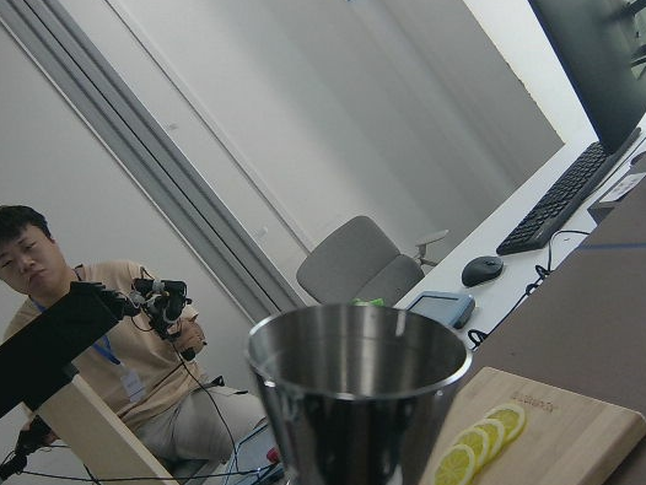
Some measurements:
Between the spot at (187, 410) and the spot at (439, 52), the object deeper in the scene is the spot at (439, 52).
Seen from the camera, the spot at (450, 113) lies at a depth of 266cm.
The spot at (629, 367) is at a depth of 56cm.
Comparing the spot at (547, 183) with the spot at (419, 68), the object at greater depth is the spot at (419, 68).
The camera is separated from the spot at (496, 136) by 260cm.
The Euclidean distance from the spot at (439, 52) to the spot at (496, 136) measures 46cm.
